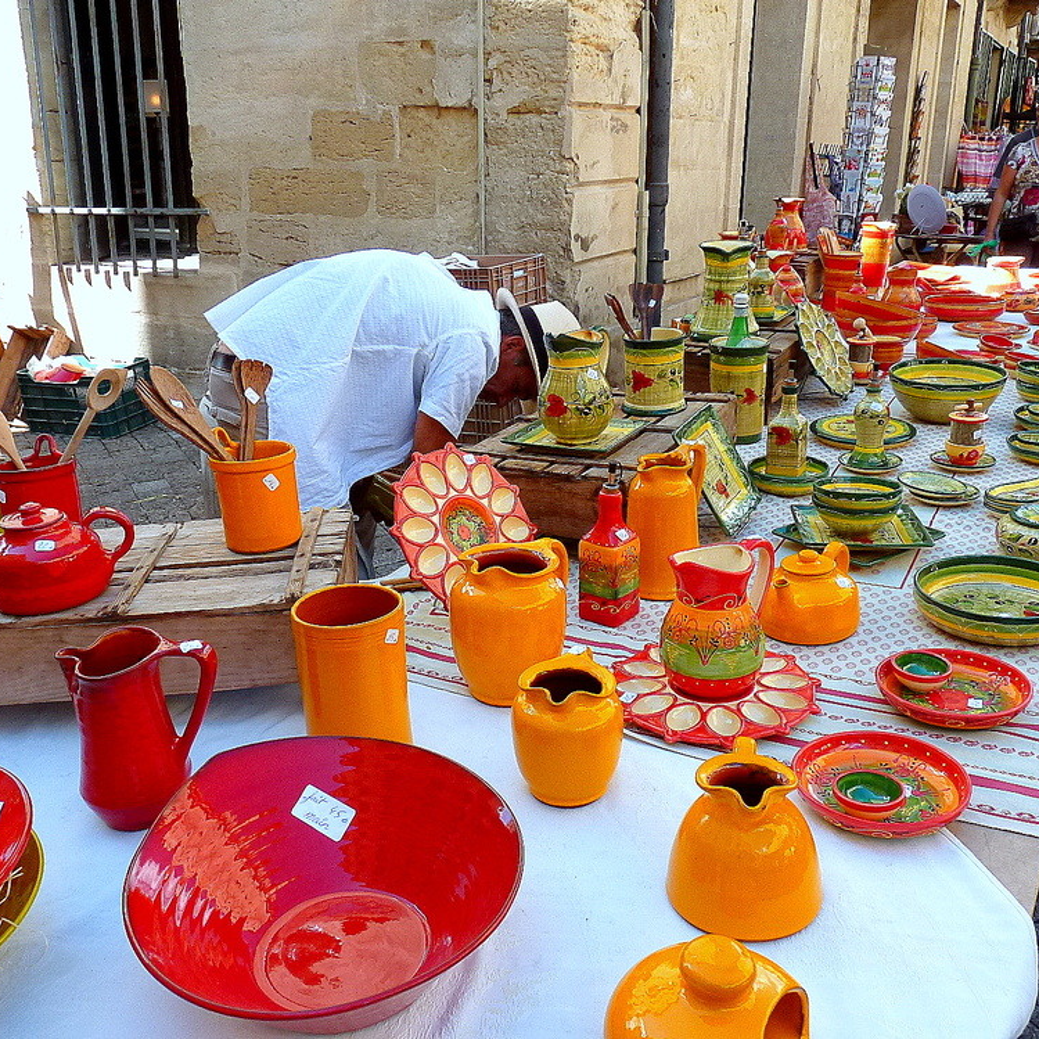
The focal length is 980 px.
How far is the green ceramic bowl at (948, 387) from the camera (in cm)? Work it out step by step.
Opposite edges: (888, 379), (1007, 377)
Physical size ≈ 33.1 cm
Size in pixels = √((1007 - 888)² + (379 - 377)²) = 119 px
Distance from the camera = focal length · physical size / size in pixels = 980 · 33.1 / 119 = 272.6 cm
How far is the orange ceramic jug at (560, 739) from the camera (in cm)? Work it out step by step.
Opposite edges: (567, 653), (566, 808)
Physical size ≈ 17.8 cm
Size in pixels = √((567 - 566)² + (808 - 653)²) = 155 px
Distance from the camera = focal length · physical size / size in pixels = 980 · 17.8 / 155 = 112.5 cm
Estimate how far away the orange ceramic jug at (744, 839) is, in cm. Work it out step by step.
Opposite edges: (744, 736), (744, 941)
Physical size ≈ 19.8 cm
Size in pixels = 941 - 736 = 205 px
Distance from the camera = focal length · physical size / size in pixels = 980 · 19.8 / 205 = 94.7 cm
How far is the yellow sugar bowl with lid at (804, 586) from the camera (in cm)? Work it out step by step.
Opposite edges: (835, 540), (834, 643)
Physical size ≈ 16.1 cm
Size in pixels = √((835 - 834)² + (643 - 540)²) = 103 px
Distance from the camera = focal length · physical size / size in pixels = 980 · 16.1 / 103 = 153.2 cm
